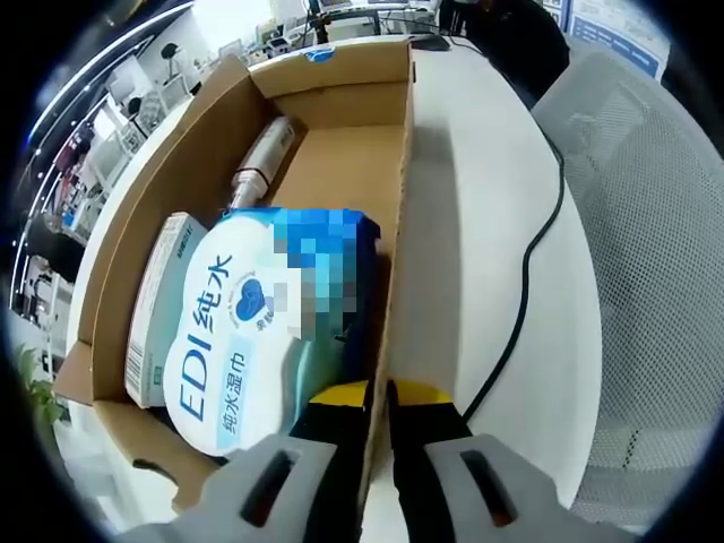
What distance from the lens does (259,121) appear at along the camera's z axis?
17.5 cm

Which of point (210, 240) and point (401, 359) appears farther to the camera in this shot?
point (401, 359)

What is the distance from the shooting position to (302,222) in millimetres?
102

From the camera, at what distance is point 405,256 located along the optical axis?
0.14 metres

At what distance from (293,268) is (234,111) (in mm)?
175

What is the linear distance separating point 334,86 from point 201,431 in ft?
0.83

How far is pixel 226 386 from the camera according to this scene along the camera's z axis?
70 millimetres

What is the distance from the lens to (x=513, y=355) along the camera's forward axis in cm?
11.4

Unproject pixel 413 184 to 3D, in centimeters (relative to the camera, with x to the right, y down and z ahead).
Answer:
(2.8, -6.7, 16.5)

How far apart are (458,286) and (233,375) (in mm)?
122

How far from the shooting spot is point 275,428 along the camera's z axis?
0.209 feet

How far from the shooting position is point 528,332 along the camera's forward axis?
0.383 feet

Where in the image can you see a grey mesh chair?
[644,227]

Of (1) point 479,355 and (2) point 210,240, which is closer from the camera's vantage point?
(2) point 210,240

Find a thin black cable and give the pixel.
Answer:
(525,278)

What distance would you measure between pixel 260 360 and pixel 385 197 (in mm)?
131

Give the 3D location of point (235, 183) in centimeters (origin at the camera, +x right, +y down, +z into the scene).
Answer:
(-11.1, -7.4, 15.8)

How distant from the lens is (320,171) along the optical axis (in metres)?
0.18

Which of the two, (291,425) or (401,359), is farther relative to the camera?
(401,359)
